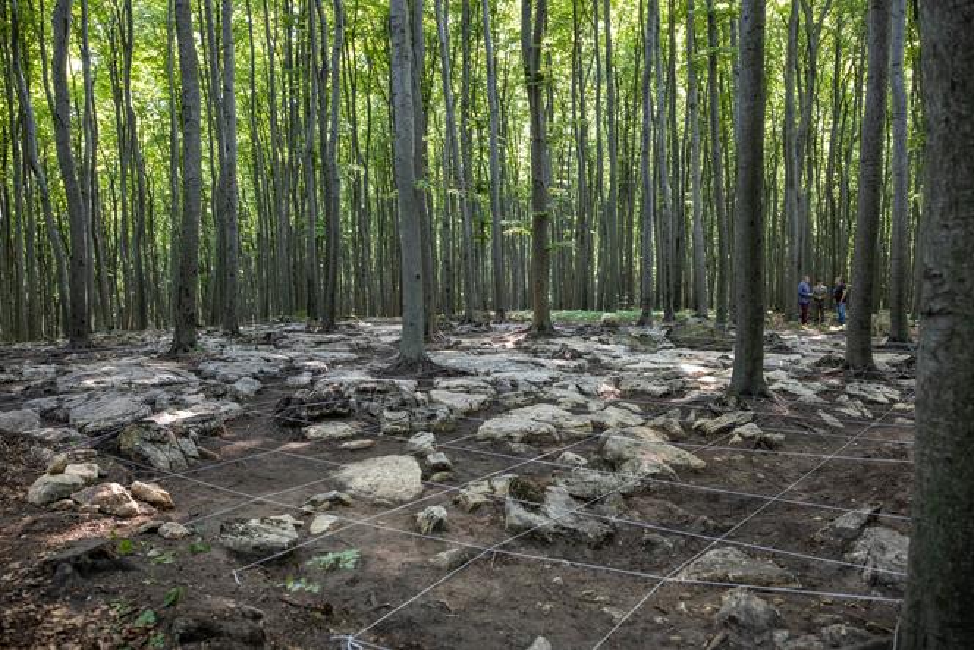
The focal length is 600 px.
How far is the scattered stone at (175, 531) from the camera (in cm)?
298.9
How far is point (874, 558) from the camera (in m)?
2.79
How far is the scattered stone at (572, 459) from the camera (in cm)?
423.8
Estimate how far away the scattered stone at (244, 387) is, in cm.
648.6
